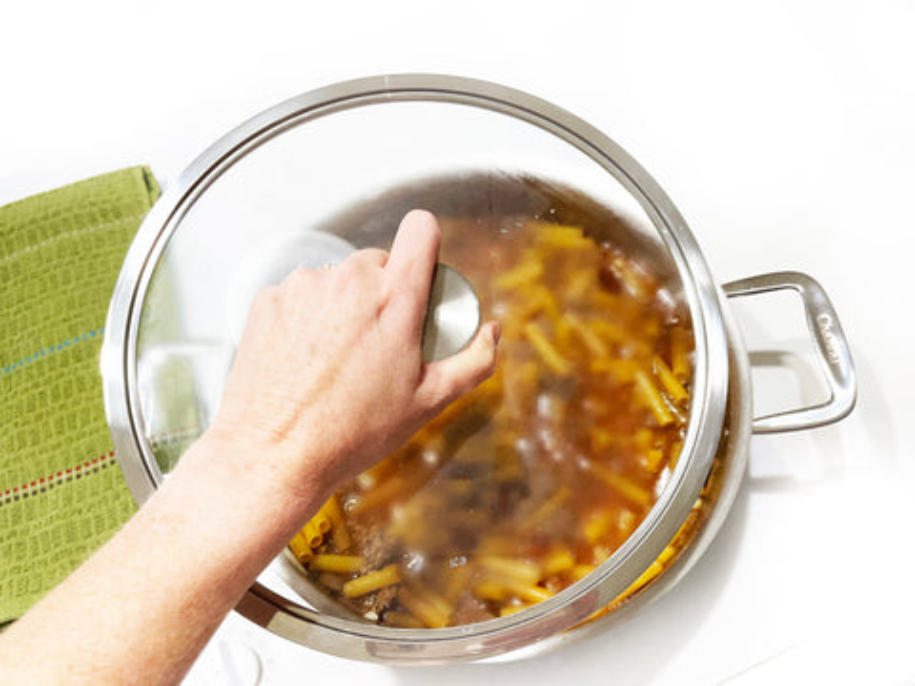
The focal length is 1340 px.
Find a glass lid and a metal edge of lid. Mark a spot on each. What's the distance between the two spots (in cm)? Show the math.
Glass lid: at (527, 265), depth ≈ 58.7 cm
Metal edge of lid: at (599, 155), depth ≈ 59.1 cm
Difference across the image ≈ 5.9 cm
Depth difference = 59.1 - 58.7 = 0.4 cm
Distance = sqrt(difference across the image^2 + depth difference^2) = sqrt(5.9^2 + 0.4^2) = 5.9 cm
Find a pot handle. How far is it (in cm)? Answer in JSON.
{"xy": [824, 345], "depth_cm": 61.1}
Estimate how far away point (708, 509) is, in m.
0.60
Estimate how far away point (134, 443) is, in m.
0.56
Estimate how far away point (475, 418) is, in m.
0.56
